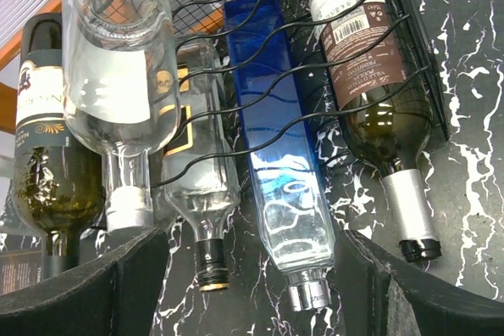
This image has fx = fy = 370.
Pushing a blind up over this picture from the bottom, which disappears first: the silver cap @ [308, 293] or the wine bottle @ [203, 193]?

the silver cap

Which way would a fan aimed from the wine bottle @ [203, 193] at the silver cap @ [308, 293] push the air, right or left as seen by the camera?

right

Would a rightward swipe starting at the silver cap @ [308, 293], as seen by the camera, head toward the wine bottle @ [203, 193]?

no

